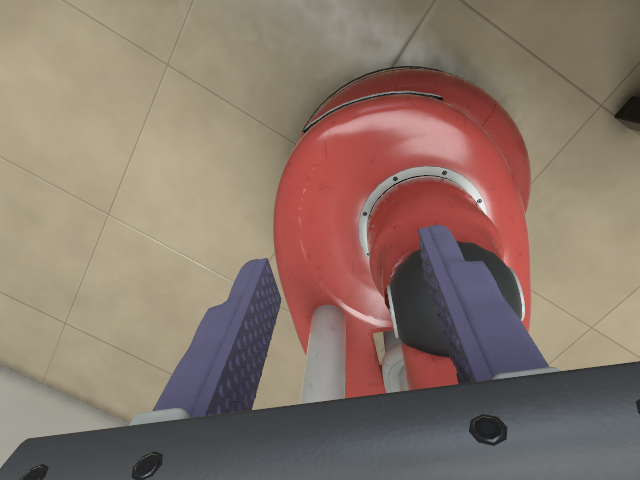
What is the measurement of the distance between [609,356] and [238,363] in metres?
1.286

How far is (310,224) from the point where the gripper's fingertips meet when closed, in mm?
391

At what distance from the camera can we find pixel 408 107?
0.475 meters

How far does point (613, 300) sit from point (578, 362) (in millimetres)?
204

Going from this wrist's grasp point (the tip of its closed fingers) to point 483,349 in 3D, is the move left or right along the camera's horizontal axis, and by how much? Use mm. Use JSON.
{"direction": "right", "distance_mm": 24}

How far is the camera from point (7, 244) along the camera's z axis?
105.6cm

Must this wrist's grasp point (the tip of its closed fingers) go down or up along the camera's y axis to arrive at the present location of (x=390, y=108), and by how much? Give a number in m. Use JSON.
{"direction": "up", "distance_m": 0.166}

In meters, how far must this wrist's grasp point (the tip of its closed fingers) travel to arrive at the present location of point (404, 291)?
0.206

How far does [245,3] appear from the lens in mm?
782

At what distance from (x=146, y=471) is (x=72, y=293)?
1243mm

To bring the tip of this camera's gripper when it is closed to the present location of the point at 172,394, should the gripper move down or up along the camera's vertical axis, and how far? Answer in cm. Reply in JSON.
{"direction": "down", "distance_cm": 2.6}

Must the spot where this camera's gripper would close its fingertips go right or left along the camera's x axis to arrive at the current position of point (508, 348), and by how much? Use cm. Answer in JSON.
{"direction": "right", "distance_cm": 2.8}

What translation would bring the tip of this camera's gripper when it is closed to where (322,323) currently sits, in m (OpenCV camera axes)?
(-0.006, 0.105, 0.402)

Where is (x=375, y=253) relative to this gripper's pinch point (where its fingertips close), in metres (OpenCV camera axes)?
(0.051, 0.005, 0.286)

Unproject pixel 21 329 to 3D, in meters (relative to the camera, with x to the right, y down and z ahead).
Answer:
(-0.875, 0.262, 1.178)

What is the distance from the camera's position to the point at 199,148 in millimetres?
911

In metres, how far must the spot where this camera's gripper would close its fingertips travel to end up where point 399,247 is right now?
0.273

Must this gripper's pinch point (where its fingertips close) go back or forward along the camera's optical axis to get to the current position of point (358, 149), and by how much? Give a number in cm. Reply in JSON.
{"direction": "forward", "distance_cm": 34.3}

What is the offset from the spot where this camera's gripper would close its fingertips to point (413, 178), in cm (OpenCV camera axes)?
(10.5, -8.5, 34.0)

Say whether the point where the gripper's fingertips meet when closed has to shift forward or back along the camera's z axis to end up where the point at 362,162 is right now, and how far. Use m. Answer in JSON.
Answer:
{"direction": "forward", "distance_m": 0.349}
